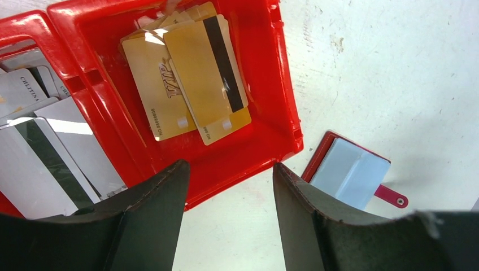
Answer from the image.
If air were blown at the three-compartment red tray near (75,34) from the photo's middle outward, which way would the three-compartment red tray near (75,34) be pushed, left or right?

left

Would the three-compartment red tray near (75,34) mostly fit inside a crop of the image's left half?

yes

